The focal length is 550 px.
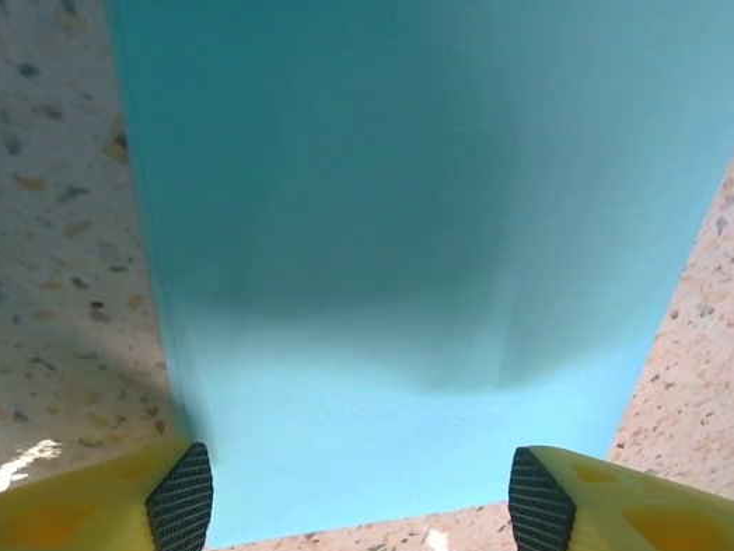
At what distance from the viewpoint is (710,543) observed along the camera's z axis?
6.6 centimetres

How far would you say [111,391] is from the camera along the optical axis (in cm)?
8.4

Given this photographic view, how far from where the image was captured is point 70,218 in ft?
0.224

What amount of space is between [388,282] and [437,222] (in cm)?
1.3

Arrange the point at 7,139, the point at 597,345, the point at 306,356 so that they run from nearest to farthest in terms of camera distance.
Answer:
the point at 7,139, the point at 306,356, the point at 597,345

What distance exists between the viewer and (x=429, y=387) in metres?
0.105

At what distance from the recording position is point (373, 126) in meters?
0.074

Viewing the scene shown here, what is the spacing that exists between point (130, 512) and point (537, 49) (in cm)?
8.0

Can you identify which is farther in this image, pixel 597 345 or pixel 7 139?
pixel 597 345

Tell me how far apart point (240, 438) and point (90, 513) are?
33mm

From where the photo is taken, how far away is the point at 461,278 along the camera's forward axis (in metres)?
0.093

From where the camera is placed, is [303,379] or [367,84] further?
[303,379]

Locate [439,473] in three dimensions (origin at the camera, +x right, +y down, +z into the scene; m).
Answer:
(0.016, 0.044, 0.121)

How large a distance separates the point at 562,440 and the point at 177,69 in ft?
0.373

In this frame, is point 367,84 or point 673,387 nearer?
point 367,84

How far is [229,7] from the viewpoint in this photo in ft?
0.199

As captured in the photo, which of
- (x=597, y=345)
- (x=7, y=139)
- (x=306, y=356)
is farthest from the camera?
(x=597, y=345)

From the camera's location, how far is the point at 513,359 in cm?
10.8

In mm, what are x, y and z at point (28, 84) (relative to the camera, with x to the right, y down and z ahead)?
(-38, -21, 59)

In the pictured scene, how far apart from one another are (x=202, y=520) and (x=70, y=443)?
2.5cm

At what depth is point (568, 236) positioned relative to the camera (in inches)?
3.73

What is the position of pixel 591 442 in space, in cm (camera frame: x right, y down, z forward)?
(5.4, 4.0, 13.3)
